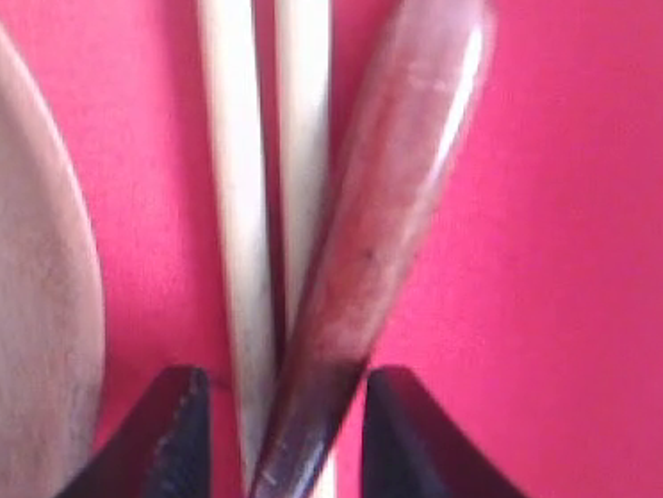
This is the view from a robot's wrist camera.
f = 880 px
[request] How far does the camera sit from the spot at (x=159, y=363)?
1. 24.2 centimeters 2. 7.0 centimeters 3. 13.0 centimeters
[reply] 3
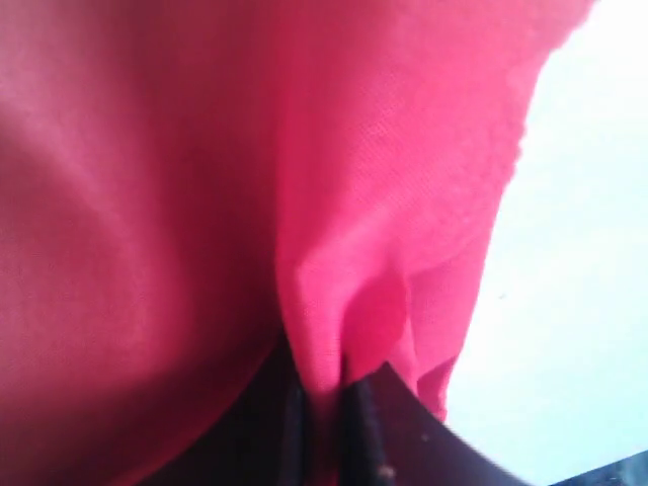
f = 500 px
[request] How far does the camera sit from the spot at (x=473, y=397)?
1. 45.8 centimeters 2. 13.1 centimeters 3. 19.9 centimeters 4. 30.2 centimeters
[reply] 3
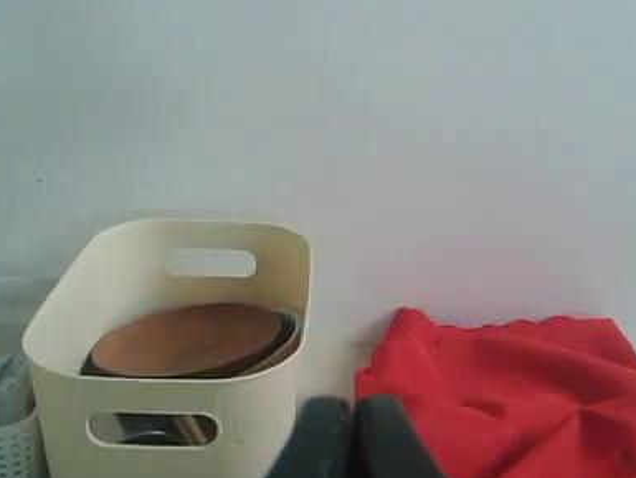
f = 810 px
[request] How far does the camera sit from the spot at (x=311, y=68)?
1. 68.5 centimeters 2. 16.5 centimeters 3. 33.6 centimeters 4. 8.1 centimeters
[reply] 1
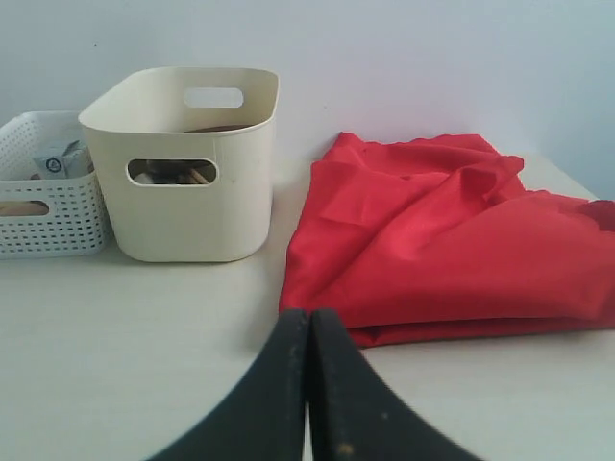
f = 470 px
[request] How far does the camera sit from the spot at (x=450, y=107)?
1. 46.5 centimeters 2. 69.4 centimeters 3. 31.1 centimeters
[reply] 2
